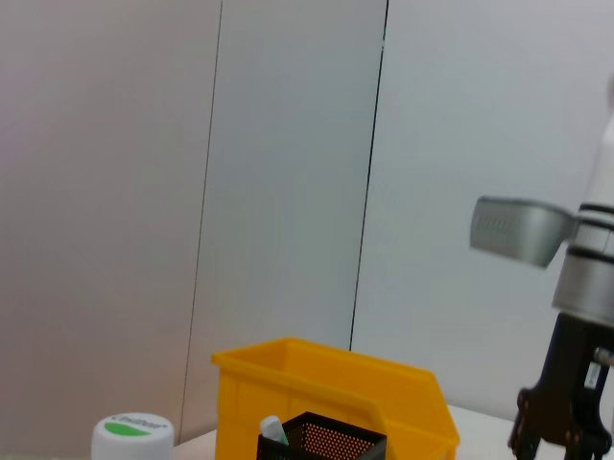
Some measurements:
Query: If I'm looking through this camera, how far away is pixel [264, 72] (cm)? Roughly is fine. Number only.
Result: 72
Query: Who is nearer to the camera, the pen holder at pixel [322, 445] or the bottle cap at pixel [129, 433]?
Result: bottle cap
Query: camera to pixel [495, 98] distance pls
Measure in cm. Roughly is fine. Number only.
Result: 89
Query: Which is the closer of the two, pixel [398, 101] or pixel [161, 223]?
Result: pixel [161, 223]
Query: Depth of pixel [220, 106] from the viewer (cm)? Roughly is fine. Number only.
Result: 66
